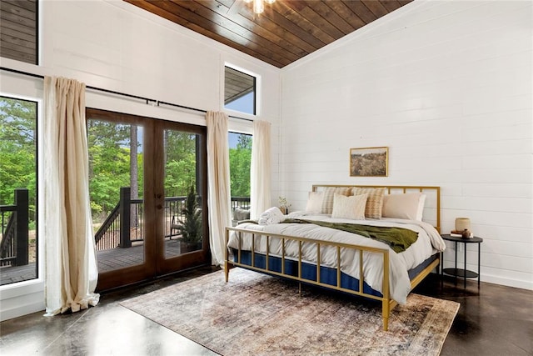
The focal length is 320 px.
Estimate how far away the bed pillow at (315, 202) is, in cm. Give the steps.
Endpoints: (316, 191), (312, 213)
Actual size ≈ 33.3 cm
Size in the image = √((316 - 312)² + (213 - 191)²) = 22 px
Depth = focal length × actual size / size in the image = 320 × 33.3 / 22 = 484.4 cm
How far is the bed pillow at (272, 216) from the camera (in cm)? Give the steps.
Endpoints: (258, 221), (284, 214)
Actual size ≈ 32.1 cm
Size in the image = √((284 - 258)² + (221 - 214)²) = 27 px
Depth = focal length × actual size / size in the image = 320 × 32.1 / 27 = 380.4 cm
